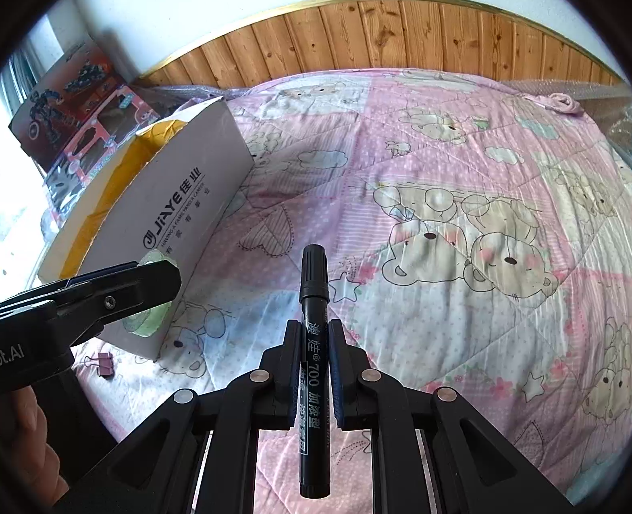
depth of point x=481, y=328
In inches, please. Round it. 6 inches
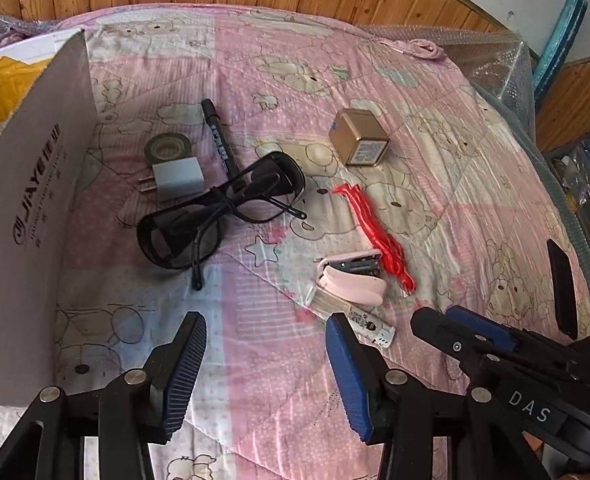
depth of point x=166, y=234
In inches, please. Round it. 8 inches
